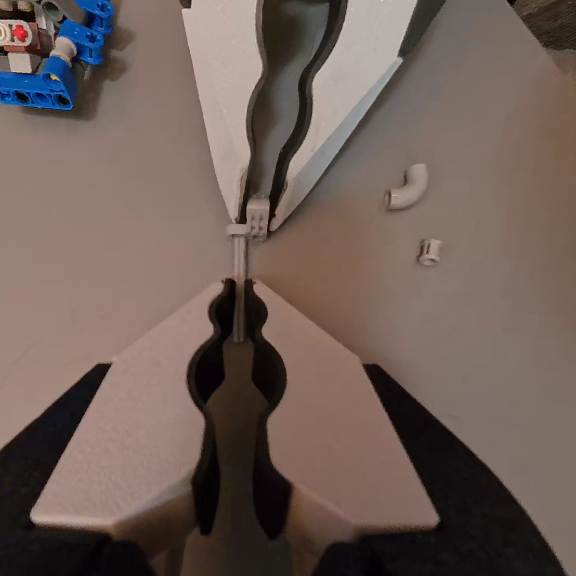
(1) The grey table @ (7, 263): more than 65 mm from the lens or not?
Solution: Yes.
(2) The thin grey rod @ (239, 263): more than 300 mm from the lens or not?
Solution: No.
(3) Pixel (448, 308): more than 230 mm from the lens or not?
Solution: No.
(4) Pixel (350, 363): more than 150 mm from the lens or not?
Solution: No.
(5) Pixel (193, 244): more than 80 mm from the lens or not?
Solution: Yes.
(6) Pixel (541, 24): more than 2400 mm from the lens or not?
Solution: No.
